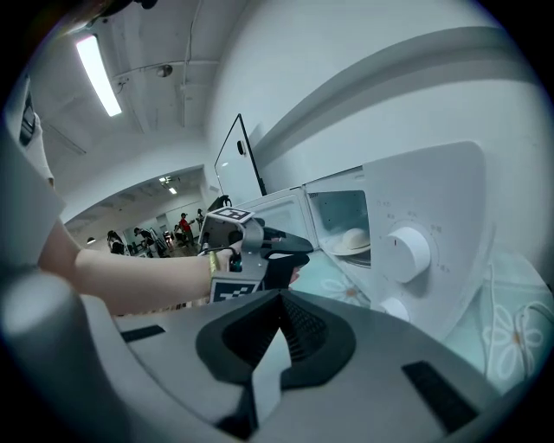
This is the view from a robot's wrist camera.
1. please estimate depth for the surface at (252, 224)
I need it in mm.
Approximately 192mm.
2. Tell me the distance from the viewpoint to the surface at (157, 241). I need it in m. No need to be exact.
It's 3.25m away.
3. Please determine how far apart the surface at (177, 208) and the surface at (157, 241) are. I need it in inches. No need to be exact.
They're about 49in apart.
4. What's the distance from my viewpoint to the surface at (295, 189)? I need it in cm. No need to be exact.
Somewhere near 44cm.
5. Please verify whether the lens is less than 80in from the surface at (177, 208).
No.
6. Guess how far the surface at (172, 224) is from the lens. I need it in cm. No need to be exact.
The camera is 373cm from the surface at (172, 224).
